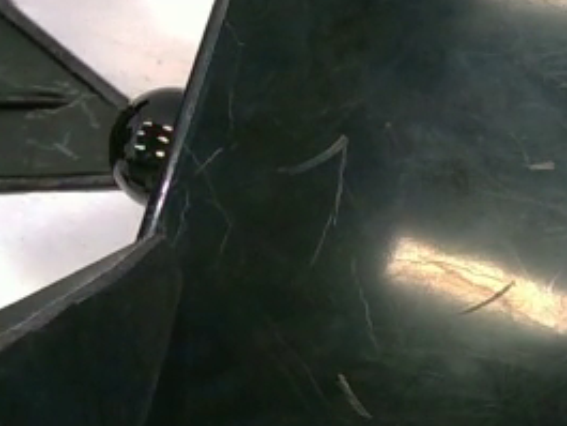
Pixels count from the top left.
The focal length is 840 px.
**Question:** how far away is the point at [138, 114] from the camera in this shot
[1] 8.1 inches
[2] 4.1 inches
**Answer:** 1

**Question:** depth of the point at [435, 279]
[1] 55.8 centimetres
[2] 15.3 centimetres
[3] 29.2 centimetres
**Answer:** 2

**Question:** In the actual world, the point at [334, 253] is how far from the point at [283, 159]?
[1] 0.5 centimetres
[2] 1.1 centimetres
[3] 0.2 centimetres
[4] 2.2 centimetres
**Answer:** 4

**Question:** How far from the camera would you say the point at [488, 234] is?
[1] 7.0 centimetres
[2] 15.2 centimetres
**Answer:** 2

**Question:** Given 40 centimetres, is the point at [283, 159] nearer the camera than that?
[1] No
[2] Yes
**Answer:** 2

